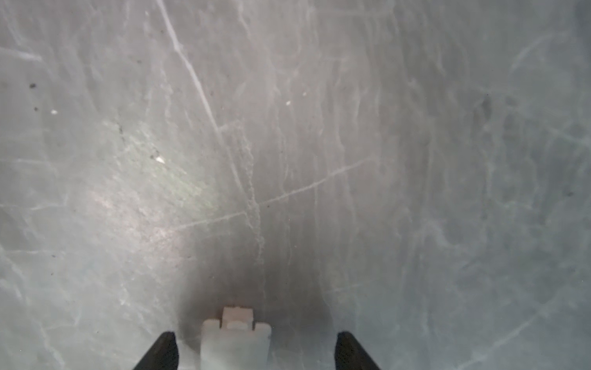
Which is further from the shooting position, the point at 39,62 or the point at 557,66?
the point at 557,66

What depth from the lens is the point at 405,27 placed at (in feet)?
0.30

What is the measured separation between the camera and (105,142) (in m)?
0.08

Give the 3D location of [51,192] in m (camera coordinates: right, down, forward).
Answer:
(-0.084, 0.002, 0.080)

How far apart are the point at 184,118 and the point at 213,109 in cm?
1.0

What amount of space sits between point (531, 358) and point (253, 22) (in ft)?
0.55

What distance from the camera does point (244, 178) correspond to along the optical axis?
0.297ft

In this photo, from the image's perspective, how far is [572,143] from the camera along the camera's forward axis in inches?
4.25

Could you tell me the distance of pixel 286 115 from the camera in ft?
0.29

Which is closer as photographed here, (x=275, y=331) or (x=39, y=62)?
(x=39, y=62)

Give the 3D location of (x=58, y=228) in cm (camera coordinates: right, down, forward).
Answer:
(-8.4, 1.5, 8.3)

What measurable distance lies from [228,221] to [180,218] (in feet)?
0.06

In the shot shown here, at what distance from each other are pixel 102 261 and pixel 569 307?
0.18 meters

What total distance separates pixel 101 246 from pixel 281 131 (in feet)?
0.25

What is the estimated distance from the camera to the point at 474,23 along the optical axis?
95 mm

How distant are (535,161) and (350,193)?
0.219 feet

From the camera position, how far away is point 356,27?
89 mm

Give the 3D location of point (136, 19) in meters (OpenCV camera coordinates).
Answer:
(-0.049, -0.048, 0.077)

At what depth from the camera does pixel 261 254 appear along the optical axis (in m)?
0.10

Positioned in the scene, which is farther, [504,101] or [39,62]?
[504,101]

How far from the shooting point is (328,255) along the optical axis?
101 mm
